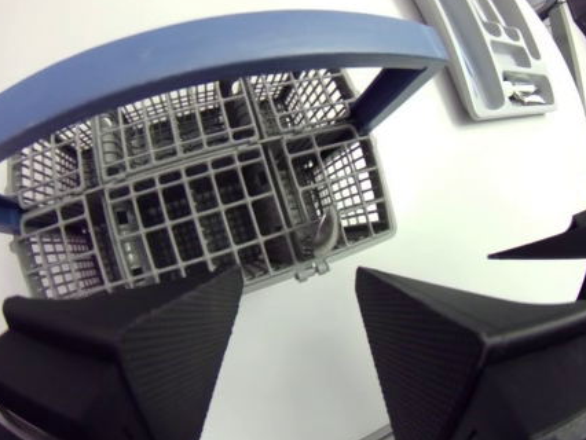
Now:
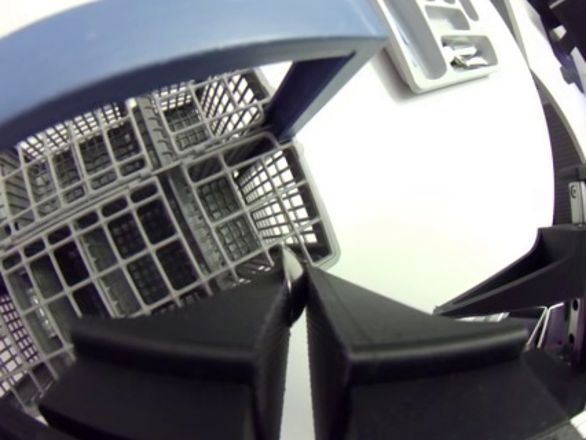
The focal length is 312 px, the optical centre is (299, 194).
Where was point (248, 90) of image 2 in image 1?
[336, 91]
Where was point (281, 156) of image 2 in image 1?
[358, 146]
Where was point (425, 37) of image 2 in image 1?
[488, 70]
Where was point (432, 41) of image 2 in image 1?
[494, 75]
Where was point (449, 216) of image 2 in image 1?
[490, 238]
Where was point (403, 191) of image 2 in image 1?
[452, 207]
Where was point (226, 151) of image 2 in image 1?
[317, 134]
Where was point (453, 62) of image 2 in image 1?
[511, 97]
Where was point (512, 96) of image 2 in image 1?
[565, 137]
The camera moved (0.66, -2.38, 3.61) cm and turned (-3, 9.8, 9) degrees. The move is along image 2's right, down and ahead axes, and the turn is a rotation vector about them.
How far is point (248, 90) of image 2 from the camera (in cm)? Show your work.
In image 1: (336, 91)
Lens distortion: small
Corrected for the turn = (336, 91) rotated by (3, -9.8, -9) degrees = (265, 72)
Disparity in y = 72 − 90 = -18 px
Pixels from centre = 72 − 194 = -122 px
Depth = (focal length × move down − pixels from centre × move ahead) ÷ disparity = (312 × (-2.38) − (-122) × 3.61) ÷ (-18) = (-742.56 − (-440.42)) ÷ (-18) = -302.14 ÷ (-18) = 16.8 cm
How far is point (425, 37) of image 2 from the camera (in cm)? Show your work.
In image 1: (488, 70)
Lens distortion: too large to triangulate
Estimated depth ≈ 36.2 cm
